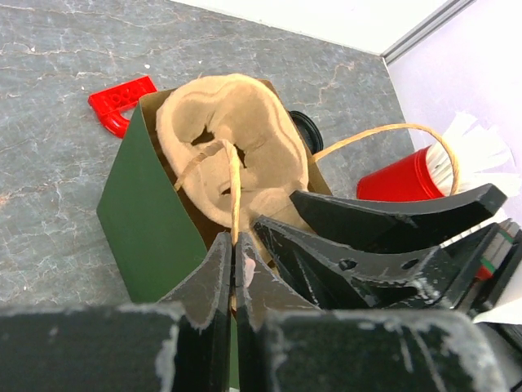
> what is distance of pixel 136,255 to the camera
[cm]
Around 34.6cm.
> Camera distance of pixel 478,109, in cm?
Around 79.6cm.
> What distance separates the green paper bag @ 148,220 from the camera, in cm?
Around 28.3cm.
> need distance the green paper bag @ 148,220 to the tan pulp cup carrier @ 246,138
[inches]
Around 4.1in.
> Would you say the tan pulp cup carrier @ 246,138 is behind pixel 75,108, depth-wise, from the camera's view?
No.
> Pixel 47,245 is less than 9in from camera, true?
No.
